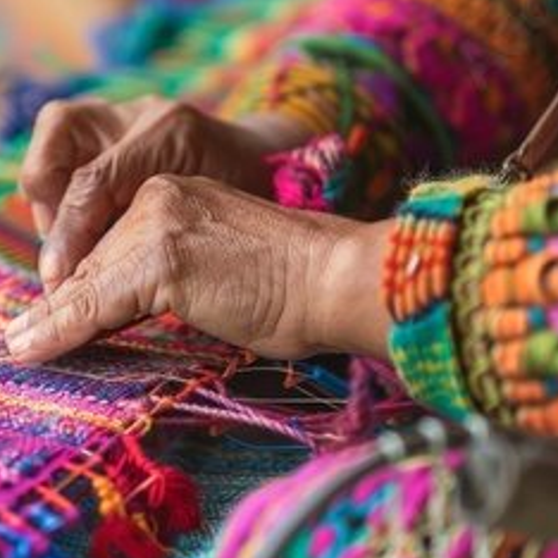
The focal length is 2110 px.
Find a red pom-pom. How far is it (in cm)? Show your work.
Position in the image: (122, 547)
Opposite edges: (91, 549), (160, 547)
Apparent size = sqrt((160 - 91)**2 + (549 - 547)**2) = 69 px
True size ~ 2.6 cm
Depth = focal length * true size / apparent size = 2110 * 2.6 / 69 = 79.5 cm
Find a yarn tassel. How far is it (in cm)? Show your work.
Position in the image: (158, 492)
Opposite edges: (122, 439), (191, 530)
Apparent size = sqrt((191 - 122)**2 + (530 - 439)**2) = 114 px
True size ~ 4.3 cm
Depth = focal length * true size / apparent size = 2110 * 4.3 / 114 = 79.6 cm
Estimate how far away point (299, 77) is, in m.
1.039
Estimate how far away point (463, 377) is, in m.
0.743
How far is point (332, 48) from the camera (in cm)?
105.8
